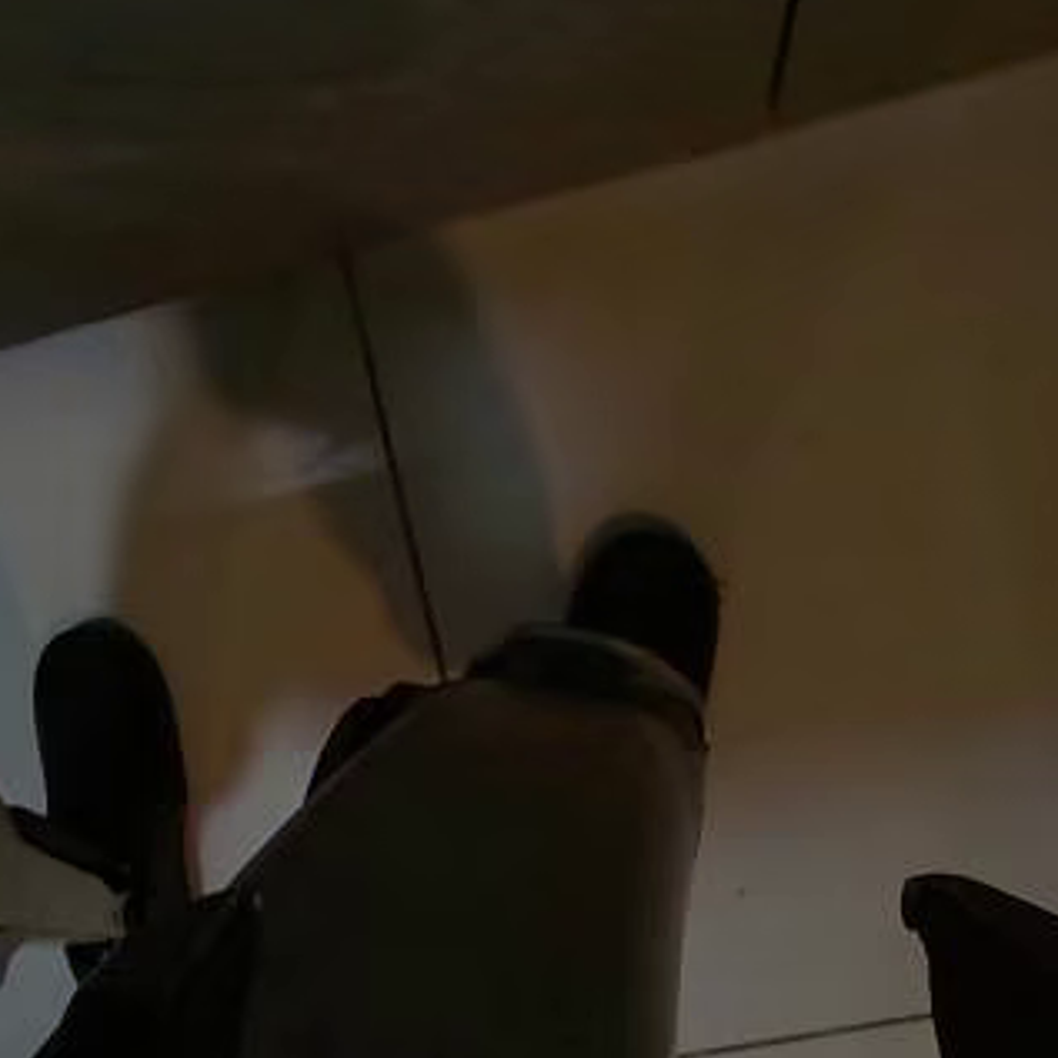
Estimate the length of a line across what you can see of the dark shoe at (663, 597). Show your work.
Actual span ≈ 6.6 cm
Edges: (586, 556), (719, 627)
Span in the image = √((719 − 586)² + (627 − 556)²) = 151 px
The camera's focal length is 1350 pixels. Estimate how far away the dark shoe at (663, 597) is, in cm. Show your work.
Distance from the camera = focal length × actual span ÷ span in the image = 1350 × 6.6 ÷ 151 = 59.0 cm
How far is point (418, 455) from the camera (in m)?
0.597
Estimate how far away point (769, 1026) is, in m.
0.620
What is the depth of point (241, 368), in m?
0.604
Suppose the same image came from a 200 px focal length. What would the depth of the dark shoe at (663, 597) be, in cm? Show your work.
Distance from the camera = focal length × actual span ÷ span in the image = 200 × 6.6 ÷ 151 = 8.7 cm
